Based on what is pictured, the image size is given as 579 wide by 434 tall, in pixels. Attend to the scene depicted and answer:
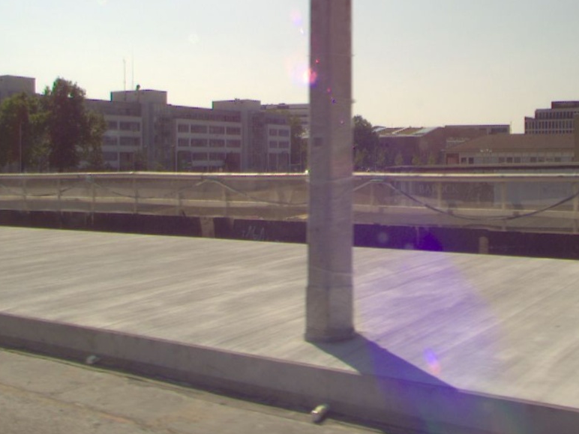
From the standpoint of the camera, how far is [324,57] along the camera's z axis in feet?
18.3

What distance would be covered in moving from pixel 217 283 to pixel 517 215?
4535 mm

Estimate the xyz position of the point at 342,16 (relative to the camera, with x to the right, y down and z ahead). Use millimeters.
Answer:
(410, -1473, 5543)

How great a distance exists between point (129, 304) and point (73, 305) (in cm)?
54

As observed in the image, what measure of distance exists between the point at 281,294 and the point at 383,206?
4.36 m

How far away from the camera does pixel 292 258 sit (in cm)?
1018

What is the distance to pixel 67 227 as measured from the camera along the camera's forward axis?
1664 centimetres

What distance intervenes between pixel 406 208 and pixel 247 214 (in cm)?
325

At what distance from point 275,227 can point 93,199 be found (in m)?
4.97

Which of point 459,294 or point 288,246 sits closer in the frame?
point 459,294

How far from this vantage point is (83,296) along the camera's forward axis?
26.3 feet

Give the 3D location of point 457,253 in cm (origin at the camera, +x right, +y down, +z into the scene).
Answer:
(248, 52, 1072)

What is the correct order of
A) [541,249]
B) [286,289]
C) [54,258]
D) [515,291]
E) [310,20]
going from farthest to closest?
1. [54,258]
2. [541,249]
3. [286,289]
4. [515,291]
5. [310,20]

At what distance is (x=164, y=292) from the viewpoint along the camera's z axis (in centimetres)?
810

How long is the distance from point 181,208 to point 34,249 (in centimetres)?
311

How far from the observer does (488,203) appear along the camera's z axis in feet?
34.5

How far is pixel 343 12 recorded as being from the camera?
552cm

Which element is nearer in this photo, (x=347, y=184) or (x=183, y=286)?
(x=347, y=184)

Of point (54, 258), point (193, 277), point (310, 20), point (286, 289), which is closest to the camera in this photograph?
point (310, 20)

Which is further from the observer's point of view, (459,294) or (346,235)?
(459,294)

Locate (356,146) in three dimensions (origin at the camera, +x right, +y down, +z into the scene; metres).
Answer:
(0.52, -0.52, 5.56)

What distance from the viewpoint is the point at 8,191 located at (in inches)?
705

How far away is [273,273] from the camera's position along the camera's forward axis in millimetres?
8996
